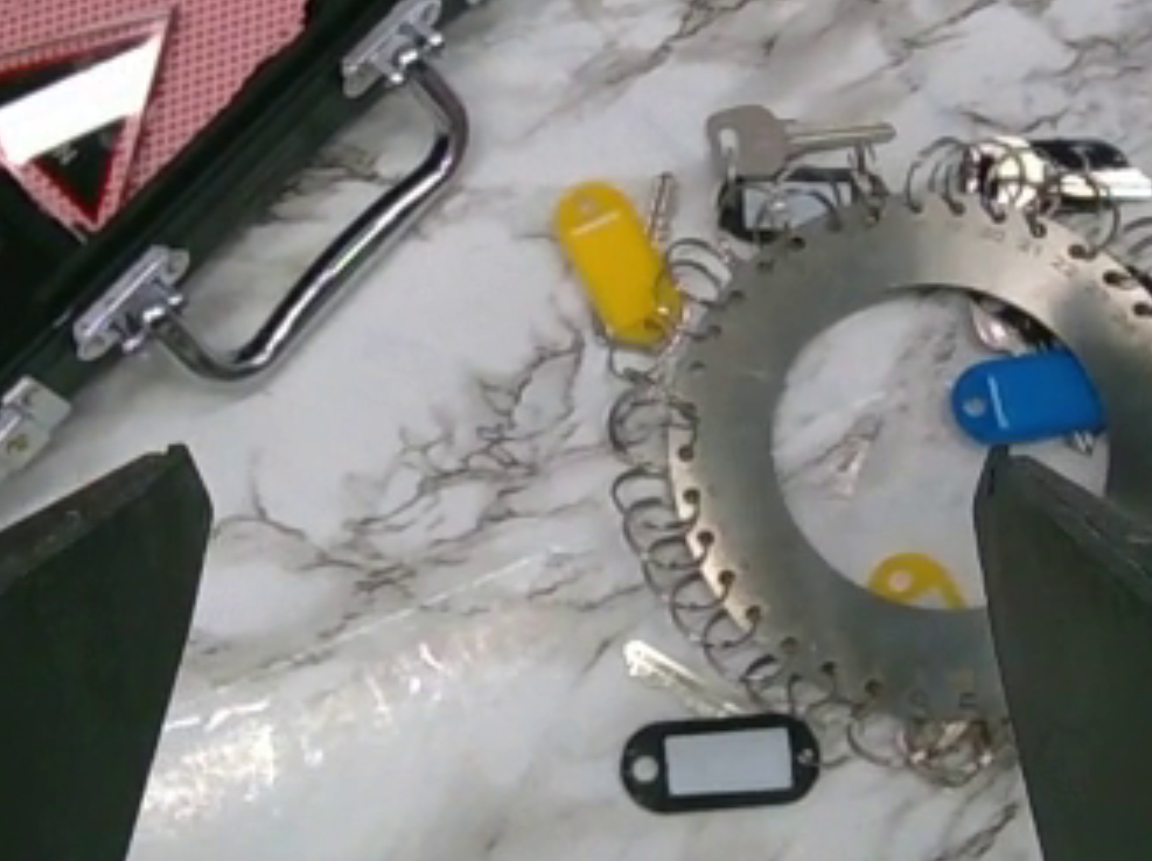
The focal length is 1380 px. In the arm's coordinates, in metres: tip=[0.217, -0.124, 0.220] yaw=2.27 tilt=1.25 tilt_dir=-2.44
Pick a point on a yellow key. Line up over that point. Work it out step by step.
Yellow key: pixel (618, 264)
Going straight down, the gripper lands at: (628, 695)
Offset right in the image: about -0.003 m
Offset up in the image: about 0.112 m
Image right, in the arm's axes = (cos(yaw), sin(yaw)) = (cos(2.27), sin(2.27)) = (-0.644, 0.765)
Image up, in the arm's axes = (-sin(yaw), cos(yaw)) = (-0.765, -0.644)
Move = offset right * image right + offset up * image up = -0.003 * (-0.644, 0.765) + 0.112 * (-0.765, -0.644) = (-0.084, -0.074) m
Target = tip + move = (0.217, -0.124) + (-0.084, -0.074) = (0.133, -0.198) m
Distance to move = sqrt((-0.084)^2 + (-0.074)^2) = 0.112 m
Lined up before the move (within 0.02 m)? 0.112 >= 0.02, so no
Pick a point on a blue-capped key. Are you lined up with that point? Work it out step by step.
Blue-capped key: pixel (1024, 397)
Going straight down, the gripper lands at: (628, 695)
Offset right in the image: about 0.104 m
Offset up in the image: about 0.074 m
Image right, in the arm's axes = (cos(yaw), sin(yaw)) = (cos(2.27), sin(2.27)) = (-0.644, 0.765)
Image up, in the arm's axes = (-sin(yaw), cos(yaw)) = (-0.765, -0.644)
Move = offset right * image right + offset up * image up = 0.104 * (-0.644, 0.765) + 0.074 * (-0.765, -0.644) = (-0.124, 0.032) m
Target = tip + move = (0.217, -0.124) + (-0.124, 0.032) = (0.093, -0.092) m
Distance to move = sqrt((-0.124)^2 + 0.032^2) = 0.128 m
Lined up (within 0.02 m)? 0.128 >= 0.02, so no
